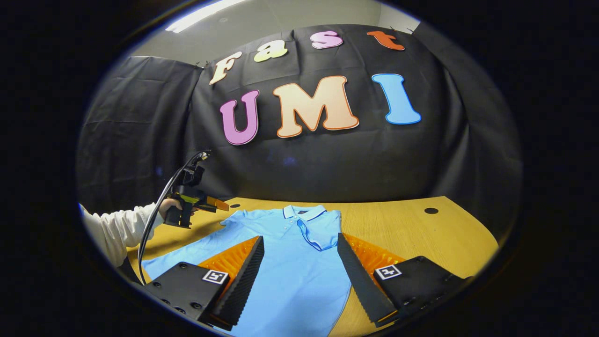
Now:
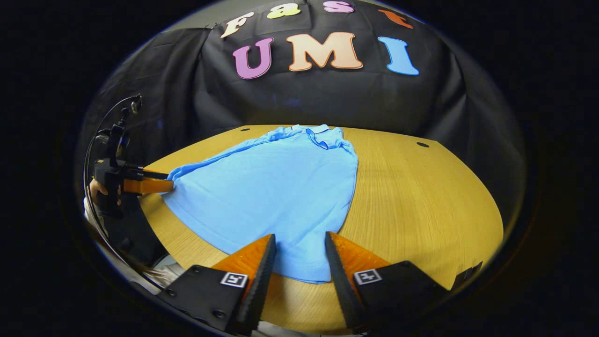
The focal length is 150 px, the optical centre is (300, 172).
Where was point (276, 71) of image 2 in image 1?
[264, 137]
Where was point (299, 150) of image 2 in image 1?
[288, 251]
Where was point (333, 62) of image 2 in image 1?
[325, 123]
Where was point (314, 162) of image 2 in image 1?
[304, 276]
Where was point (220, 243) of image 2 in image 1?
out of view
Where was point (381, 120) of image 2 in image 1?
[383, 188]
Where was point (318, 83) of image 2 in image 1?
[311, 153]
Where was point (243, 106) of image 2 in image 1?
[233, 176]
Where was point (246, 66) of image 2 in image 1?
[233, 128]
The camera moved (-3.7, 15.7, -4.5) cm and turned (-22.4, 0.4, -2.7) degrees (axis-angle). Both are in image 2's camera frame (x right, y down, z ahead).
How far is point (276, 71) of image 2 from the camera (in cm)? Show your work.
In image 1: (264, 137)
Lens distortion: too large to triangulate
Depth ≈ 62.0 cm
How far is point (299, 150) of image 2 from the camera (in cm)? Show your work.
In image 1: (288, 251)
Lens distortion: too large to triangulate
Depth ≈ 42.4 cm
